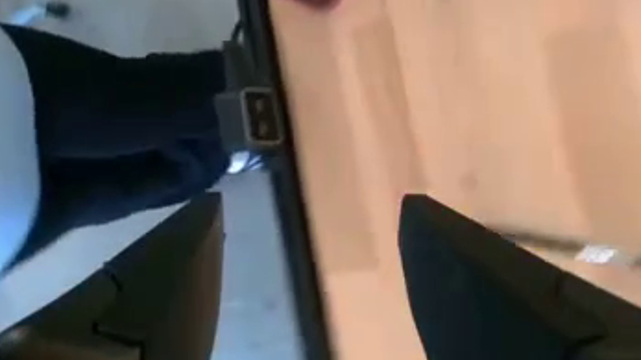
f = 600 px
What's the depth of the point at (575, 224) in this frame in centimetres? No need to be exact. Just the number. -> 40
which is deeper the point at (335, 272) or the point at (536, 187) -> point at (335, 272)
distance from camera to the point at (630, 340) in centimetres? No need to be exact. Just the number. -> 6
Camera-wise, the point at (558, 157) or the point at (444, 348), which is closer? -> point at (444, 348)
depth from camera for the point at (364, 74)
In centimetres, please. No need to be exact. Just the number. -> 45
